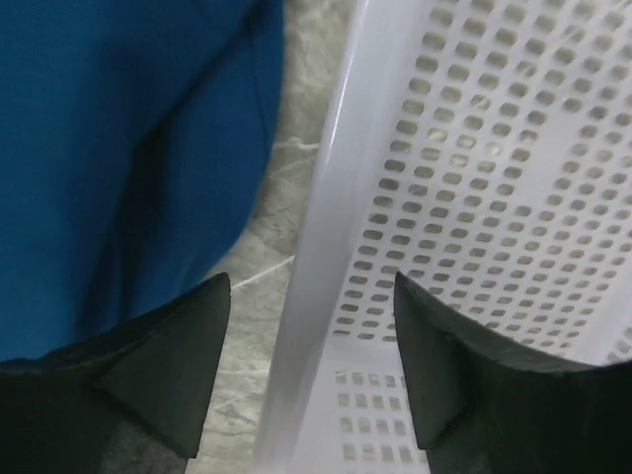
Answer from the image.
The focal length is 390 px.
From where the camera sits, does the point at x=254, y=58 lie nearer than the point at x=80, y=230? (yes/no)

no

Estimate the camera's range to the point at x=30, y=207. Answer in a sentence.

The depth of the point at x=30, y=207 is 11 centimeters.

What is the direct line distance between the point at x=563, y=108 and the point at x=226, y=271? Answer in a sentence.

The point at x=226, y=271 lies at a distance from the point at x=563, y=108 of about 19 centimeters.

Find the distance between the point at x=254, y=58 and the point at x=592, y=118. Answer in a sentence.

Going straight from the point at x=254, y=58 to the point at x=592, y=118 covers 17 centimeters.

